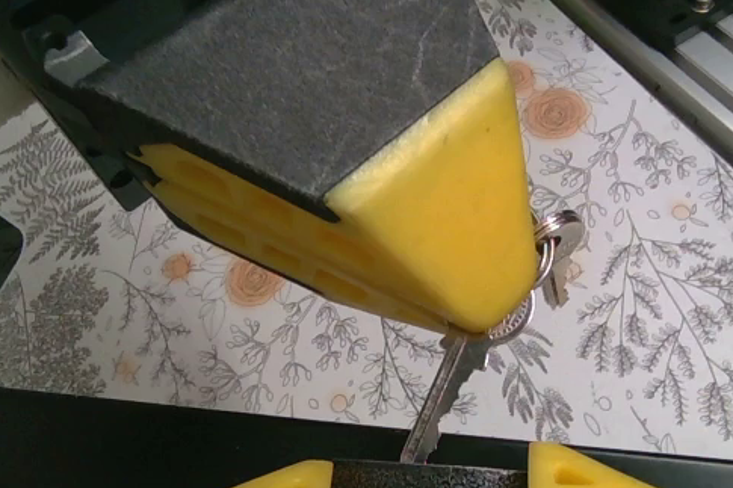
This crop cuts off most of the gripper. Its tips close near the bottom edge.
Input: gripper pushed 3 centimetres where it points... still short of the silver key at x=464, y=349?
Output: no
